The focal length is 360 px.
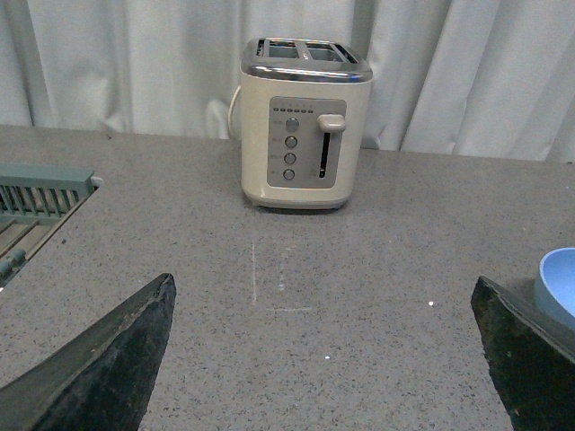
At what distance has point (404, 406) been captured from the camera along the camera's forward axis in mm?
268

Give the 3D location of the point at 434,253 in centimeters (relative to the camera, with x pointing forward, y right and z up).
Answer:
(43.4, 17.9, -4.0)

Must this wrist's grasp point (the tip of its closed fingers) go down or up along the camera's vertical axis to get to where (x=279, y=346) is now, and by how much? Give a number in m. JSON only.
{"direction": "down", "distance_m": 0.089}

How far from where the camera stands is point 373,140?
688mm

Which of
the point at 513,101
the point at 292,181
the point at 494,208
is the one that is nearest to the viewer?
the point at 292,181

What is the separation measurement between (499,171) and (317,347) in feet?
1.781

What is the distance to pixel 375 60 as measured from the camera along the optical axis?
59.2 centimetres

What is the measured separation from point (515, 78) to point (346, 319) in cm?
54.9

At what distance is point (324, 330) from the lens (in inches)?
12.78

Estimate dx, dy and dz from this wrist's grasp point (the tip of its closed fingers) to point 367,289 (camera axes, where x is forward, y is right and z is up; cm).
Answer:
(27.2, 7.3, -5.3)

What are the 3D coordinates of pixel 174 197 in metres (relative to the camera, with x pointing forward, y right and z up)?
(0.510, -0.160, 0.032)

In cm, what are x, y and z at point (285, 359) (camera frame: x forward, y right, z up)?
(29.7, -0.2, -11.5)

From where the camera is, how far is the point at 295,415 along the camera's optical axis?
0.258m

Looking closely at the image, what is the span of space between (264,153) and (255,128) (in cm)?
3.0

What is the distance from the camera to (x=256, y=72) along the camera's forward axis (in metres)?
0.388

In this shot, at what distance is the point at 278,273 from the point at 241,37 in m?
0.432

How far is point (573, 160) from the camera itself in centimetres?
70.5

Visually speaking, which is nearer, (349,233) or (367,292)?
(367,292)

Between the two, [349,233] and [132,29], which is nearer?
[349,233]

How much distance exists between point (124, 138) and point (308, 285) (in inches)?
20.05

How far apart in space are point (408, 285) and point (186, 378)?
23.9cm

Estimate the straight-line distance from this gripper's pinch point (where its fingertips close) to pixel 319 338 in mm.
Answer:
232

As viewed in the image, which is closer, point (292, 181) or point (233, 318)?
point (233, 318)

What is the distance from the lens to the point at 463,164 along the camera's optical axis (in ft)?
2.217

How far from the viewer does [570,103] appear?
0.637 metres

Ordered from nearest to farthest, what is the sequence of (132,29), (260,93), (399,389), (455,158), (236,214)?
(399,389) < (260,93) < (236,214) < (132,29) < (455,158)

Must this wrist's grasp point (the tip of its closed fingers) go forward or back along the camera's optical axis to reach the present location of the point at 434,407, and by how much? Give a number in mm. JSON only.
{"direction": "forward", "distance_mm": 167}
